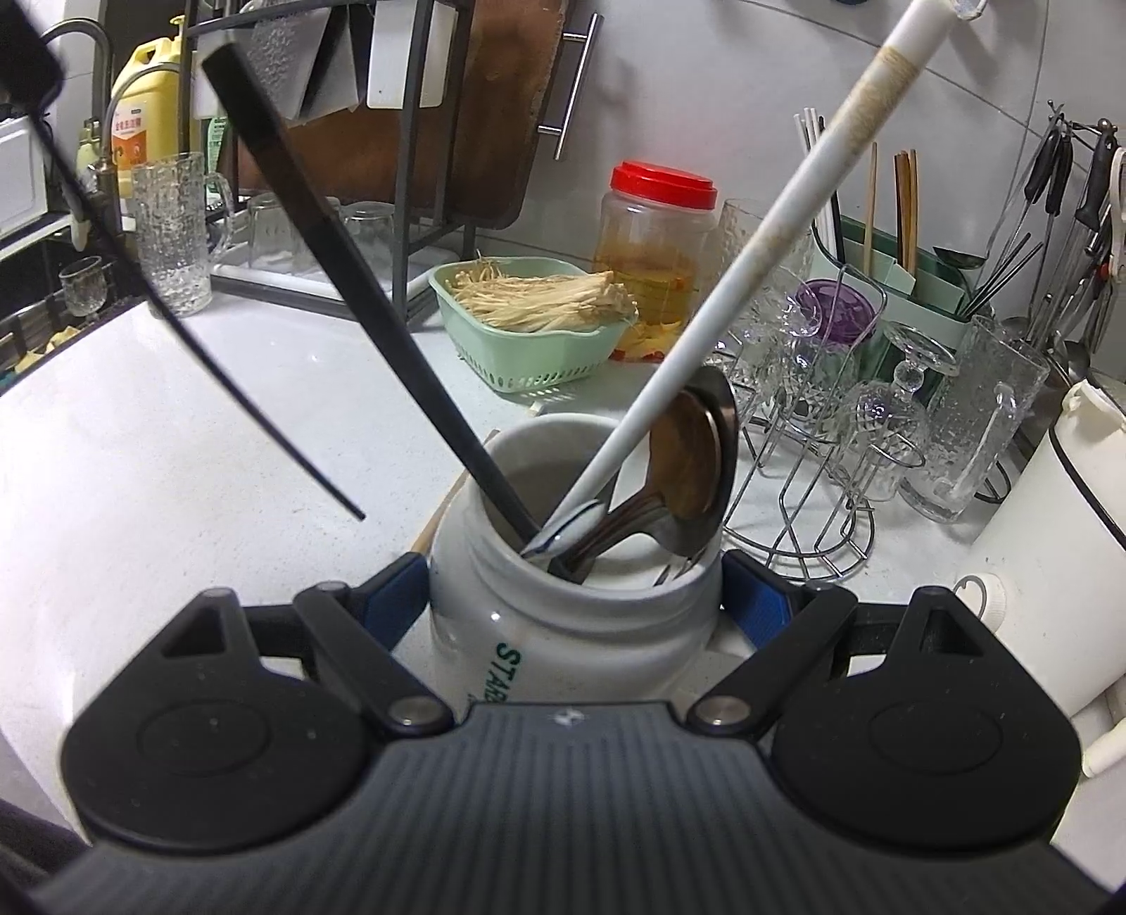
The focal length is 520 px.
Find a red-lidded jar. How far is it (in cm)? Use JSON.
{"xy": [659, 220], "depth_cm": 38.8}
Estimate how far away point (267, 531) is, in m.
0.240
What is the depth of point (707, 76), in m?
0.383
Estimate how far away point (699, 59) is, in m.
0.376
